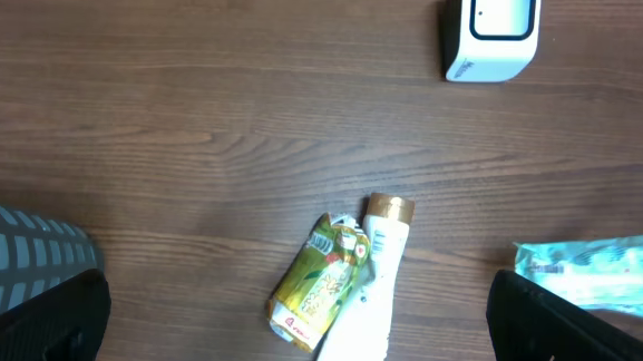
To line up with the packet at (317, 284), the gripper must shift right.
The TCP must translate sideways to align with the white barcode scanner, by 22.2 centimeters to the right.
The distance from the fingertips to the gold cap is 29.9 centimeters.
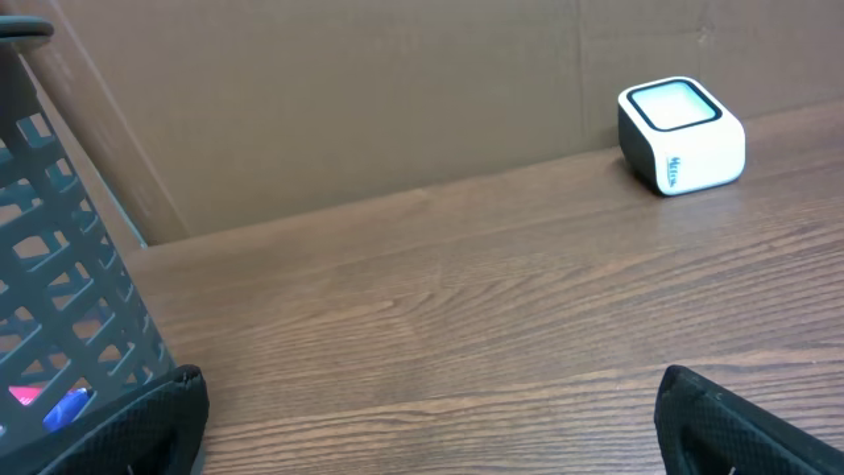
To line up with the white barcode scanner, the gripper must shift right.
